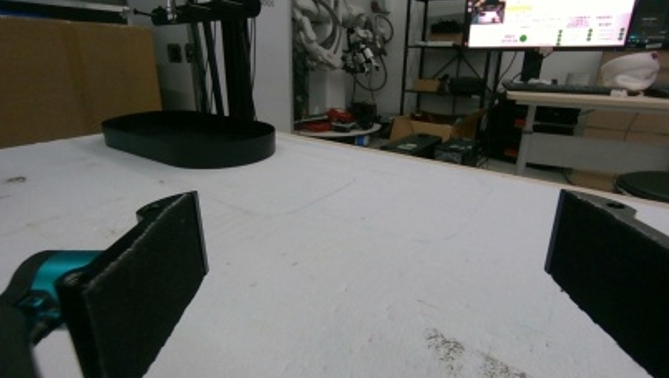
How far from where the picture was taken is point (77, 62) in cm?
119.3

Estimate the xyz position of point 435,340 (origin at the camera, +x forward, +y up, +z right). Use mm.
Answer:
(176, -75, 50)

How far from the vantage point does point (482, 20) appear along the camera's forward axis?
1.570 m

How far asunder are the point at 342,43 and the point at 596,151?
182.2cm

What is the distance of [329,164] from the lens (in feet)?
1.469

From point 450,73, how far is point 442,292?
334.5cm

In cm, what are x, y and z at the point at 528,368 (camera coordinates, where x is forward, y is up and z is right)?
(16.0, -8.1, 8.7)

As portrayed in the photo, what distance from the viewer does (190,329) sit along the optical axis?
18.2cm

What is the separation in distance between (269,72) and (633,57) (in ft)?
5.403

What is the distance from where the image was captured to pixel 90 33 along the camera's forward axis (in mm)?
1209

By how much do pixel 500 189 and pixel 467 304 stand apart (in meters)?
0.207

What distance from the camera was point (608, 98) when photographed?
3.918 feet

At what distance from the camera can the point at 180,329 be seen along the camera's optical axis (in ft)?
0.596

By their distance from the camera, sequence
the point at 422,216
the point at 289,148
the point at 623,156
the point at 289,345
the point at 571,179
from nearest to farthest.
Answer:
1. the point at 289,345
2. the point at 422,216
3. the point at 289,148
4. the point at 623,156
5. the point at 571,179

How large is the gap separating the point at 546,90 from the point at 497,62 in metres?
1.787

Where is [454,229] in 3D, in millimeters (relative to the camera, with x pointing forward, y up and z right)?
(287, -33, 95)

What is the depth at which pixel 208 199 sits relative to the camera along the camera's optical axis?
342mm

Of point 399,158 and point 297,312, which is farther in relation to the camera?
point 399,158

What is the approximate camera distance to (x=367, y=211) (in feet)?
1.052

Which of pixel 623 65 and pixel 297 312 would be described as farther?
pixel 623 65

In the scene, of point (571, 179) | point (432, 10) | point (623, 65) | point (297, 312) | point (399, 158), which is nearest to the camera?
point (297, 312)

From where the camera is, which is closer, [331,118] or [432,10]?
[331,118]

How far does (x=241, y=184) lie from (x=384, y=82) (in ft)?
10.249
